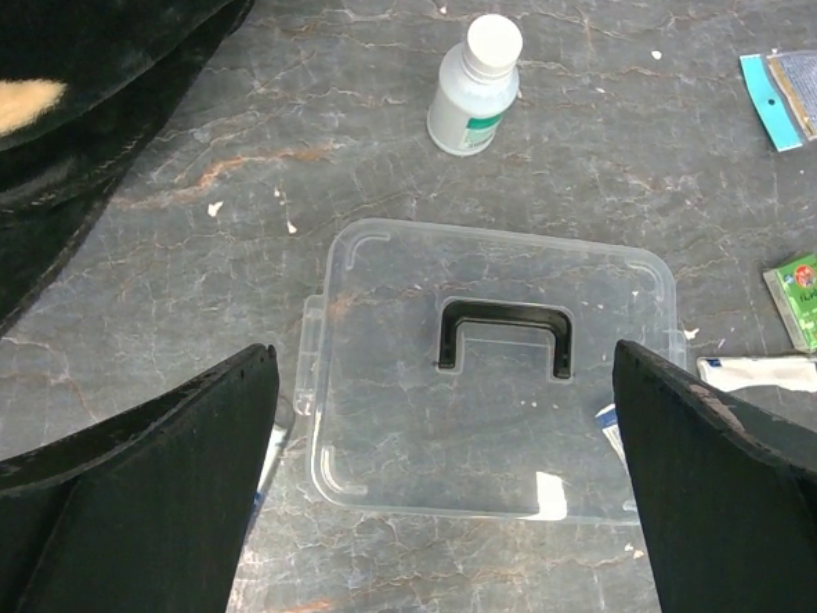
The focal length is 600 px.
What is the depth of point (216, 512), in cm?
10.9
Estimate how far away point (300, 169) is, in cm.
37.6
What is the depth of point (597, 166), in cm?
40.8
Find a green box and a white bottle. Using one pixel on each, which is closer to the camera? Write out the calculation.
Green box: pixel (806, 298), depth ≈ 39.3 cm
White bottle: pixel (474, 89), depth ≈ 32.4 cm
Compare the depths: 32.4 < 39.3
Closer to the camera: white bottle
